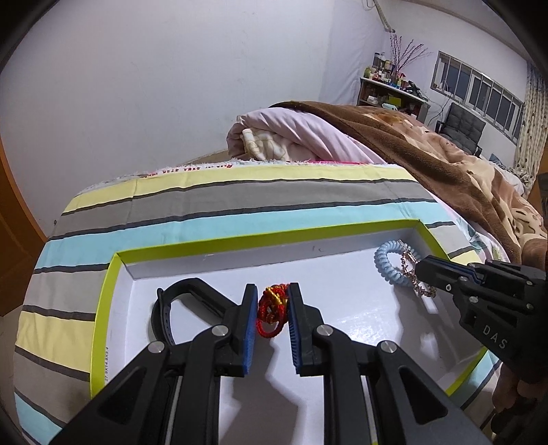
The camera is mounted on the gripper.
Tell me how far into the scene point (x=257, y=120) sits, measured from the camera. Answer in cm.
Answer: 50.6 cm
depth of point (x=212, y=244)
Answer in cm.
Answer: 14.5 cm
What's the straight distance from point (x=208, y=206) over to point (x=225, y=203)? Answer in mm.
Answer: 19 mm
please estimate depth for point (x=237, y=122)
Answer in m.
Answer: 0.547 m
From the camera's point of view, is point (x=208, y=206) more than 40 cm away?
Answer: no
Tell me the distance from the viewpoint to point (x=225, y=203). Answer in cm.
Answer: 21.8 cm
